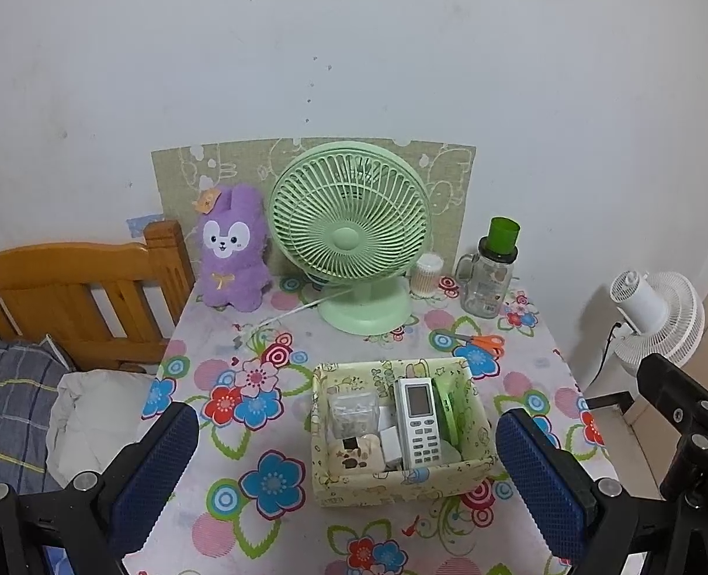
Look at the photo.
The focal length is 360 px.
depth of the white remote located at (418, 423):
15.4 in
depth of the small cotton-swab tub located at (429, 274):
26.2 in
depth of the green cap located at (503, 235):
21.9 in
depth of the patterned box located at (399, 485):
12.8 in
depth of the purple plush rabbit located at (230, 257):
23.4 in
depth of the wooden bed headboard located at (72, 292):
27.0 in
